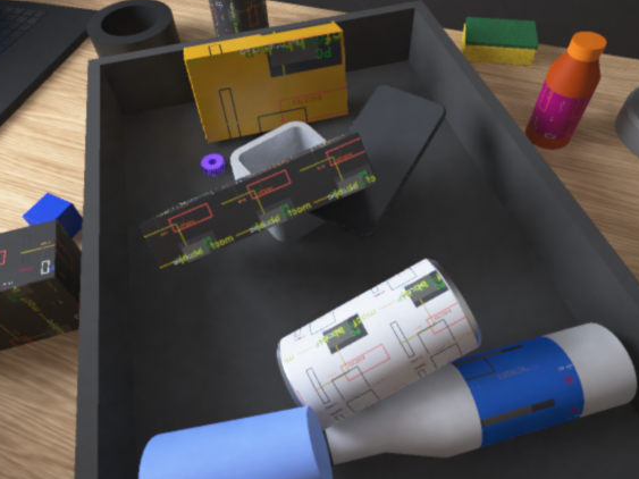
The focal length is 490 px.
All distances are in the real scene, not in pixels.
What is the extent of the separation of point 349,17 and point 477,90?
0.624ft

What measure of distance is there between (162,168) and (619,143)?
1.673 feet

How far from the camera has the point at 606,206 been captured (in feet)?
1.624

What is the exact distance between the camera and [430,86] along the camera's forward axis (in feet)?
1.965

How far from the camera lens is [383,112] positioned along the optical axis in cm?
46.1

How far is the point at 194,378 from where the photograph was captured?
40.1 centimetres

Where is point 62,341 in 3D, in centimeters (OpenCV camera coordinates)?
(-22.5, 8.9, 42.8)

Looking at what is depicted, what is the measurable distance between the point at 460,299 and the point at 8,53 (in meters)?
0.704

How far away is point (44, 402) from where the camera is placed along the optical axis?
1.302 feet

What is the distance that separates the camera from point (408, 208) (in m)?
0.499

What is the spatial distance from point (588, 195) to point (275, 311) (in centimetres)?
34.1

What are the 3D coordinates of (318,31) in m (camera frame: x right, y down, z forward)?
(-0.001, -0.222, 0.520)

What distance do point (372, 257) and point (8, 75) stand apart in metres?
0.549

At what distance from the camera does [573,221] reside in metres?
0.393

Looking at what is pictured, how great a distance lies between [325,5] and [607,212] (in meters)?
0.708

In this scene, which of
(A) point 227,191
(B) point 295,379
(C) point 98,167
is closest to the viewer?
(B) point 295,379

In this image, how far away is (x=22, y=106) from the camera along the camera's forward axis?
625 millimetres

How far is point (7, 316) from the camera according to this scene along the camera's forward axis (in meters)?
0.390

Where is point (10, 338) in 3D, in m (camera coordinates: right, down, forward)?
(-0.262, 0.084, 0.415)

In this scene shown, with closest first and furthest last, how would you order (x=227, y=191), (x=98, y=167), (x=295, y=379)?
(x=295, y=379)
(x=227, y=191)
(x=98, y=167)

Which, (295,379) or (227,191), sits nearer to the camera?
(295,379)

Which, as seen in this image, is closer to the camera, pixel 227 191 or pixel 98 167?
pixel 227 191
